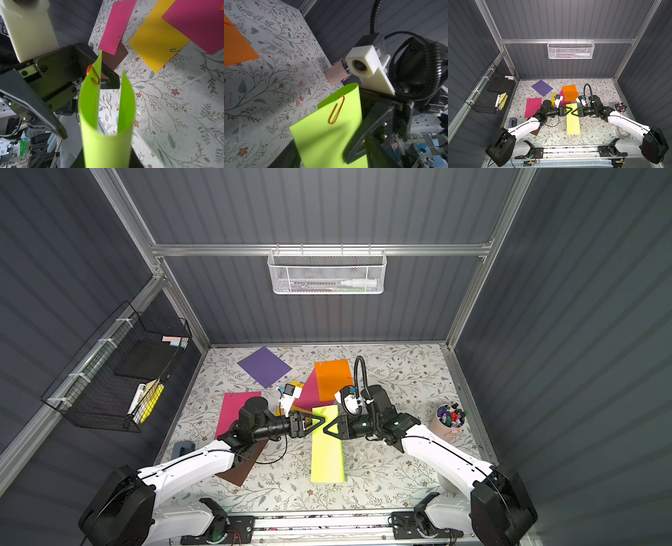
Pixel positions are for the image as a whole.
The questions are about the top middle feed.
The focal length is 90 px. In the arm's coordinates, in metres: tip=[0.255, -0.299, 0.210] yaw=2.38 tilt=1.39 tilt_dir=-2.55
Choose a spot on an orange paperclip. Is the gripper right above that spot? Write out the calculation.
Orange paperclip: at (336, 109)
Spot straight below the gripper: (256, 163)
Error right in the image ≈ -0.020 m, ignoring height (the point only appears right of the landing spot because of the viewpoint)
Error up in the image ≈ 0.012 m
Image right, in the arm's axes = (cos(yaw), sin(yaw)) = (cos(2.38), sin(2.38)) = (-0.724, 0.690)
Image up, in the arm's axes = (-sin(yaw), cos(yaw)) = (-0.690, -0.724)
Move = error right * image right + error up * image up = -0.020 * (-0.724, 0.690) + 0.012 * (-0.690, -0.724) = (0.006, -0.022) m
New position = tip + move = (0.255, -0.299) + (0.006, -0.022) = (0.261, -0.321) m
Length of the move = sqrt(0.006^2 + (-0.022)^2) = 0.023 m
Lined up (within 0.02 m)? 0.023 >= 0.02, so no
